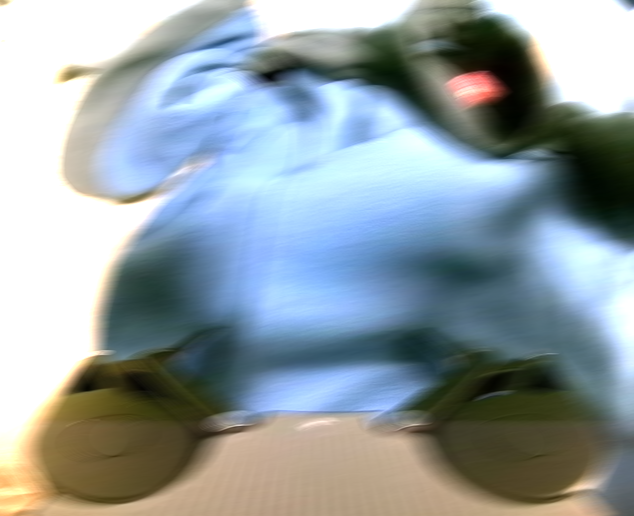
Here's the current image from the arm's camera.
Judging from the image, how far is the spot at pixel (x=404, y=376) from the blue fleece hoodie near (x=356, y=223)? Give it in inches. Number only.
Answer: 3.0
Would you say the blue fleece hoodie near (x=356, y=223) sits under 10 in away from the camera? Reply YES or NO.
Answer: YES.
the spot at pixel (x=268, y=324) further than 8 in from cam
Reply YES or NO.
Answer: NO.
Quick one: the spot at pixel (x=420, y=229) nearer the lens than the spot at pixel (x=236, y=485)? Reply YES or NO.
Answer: NO.
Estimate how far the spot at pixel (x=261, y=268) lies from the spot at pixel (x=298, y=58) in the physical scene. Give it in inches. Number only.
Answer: 7.3
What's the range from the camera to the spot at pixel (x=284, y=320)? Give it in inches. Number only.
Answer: 5.1
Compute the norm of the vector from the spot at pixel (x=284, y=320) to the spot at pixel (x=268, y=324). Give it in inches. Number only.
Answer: 0.3
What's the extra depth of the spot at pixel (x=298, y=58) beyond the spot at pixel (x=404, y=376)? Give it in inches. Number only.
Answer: 3.1
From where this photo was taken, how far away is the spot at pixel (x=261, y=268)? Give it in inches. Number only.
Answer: 5.4
